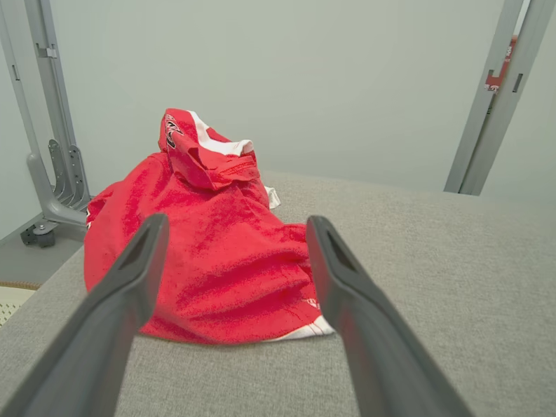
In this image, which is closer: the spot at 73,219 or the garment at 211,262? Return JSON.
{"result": "garment at 211,262"}
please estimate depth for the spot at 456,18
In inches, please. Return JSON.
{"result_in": 26.1}
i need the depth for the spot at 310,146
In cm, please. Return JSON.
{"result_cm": 82.0}
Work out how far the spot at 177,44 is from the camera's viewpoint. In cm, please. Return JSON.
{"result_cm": 74.9}
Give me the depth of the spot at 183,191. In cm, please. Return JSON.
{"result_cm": 29.4}
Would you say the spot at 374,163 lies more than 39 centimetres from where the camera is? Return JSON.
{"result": true}
